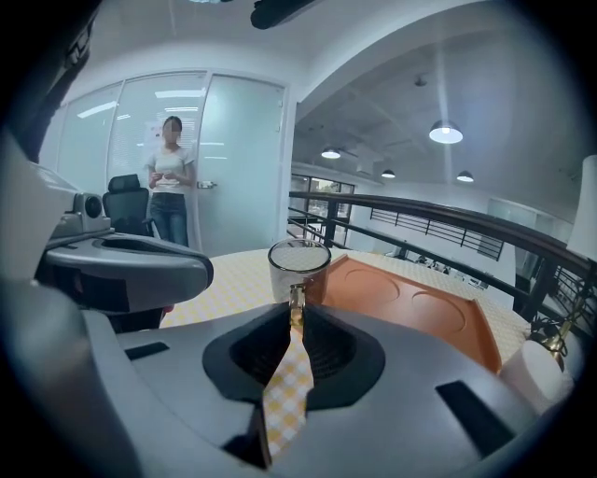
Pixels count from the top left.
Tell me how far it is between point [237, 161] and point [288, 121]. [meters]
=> 0.768
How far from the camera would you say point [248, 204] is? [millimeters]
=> 1560
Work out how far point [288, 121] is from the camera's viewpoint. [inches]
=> 54.4
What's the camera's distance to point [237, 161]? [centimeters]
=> 135.5
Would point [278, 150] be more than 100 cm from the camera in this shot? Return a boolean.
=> true
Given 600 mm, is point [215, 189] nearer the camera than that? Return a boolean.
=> false
